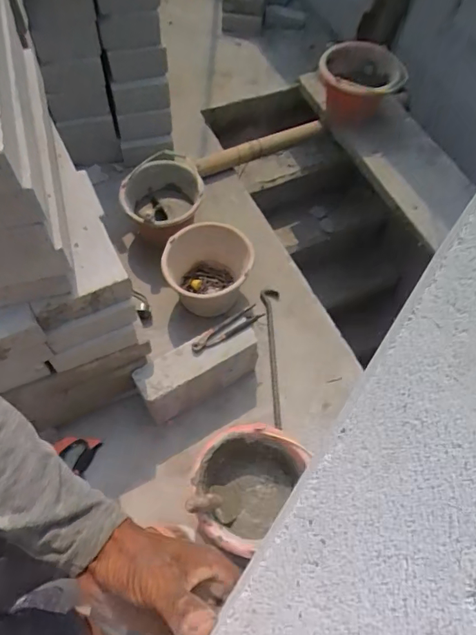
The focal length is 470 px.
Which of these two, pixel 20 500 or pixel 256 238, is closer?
pixel 20 500

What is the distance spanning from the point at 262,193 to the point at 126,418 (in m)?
1.44

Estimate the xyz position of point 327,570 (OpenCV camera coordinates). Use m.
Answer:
(0.030, 0.086, 0.158)

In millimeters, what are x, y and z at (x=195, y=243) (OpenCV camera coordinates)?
(-141, -243, 1533)

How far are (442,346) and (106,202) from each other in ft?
6.14

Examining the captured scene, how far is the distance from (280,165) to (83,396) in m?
1.54

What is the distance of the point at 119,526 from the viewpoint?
0.33 metres

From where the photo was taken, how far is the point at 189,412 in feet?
4.56

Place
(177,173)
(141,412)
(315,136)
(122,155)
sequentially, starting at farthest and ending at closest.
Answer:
(315,136) → (122,155) → (177,173) → (141,412)

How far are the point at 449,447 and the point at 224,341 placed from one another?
1138 millimetres

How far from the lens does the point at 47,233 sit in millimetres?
781

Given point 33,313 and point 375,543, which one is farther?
point 33,313

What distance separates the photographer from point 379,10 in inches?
74.49

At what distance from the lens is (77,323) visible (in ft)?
3.41

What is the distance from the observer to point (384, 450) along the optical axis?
0.16m

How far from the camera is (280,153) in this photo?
221.9 cm

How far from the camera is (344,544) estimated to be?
0.16 meters

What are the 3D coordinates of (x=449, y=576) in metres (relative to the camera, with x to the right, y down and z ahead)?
(0.068, 0.083, 0.149)

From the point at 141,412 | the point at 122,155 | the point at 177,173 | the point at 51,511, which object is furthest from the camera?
the point at 122,155

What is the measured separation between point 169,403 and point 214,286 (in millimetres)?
481

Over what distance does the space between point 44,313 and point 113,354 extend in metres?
0.25

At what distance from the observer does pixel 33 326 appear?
92.7cm

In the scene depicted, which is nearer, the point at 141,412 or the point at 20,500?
the point at 20,500
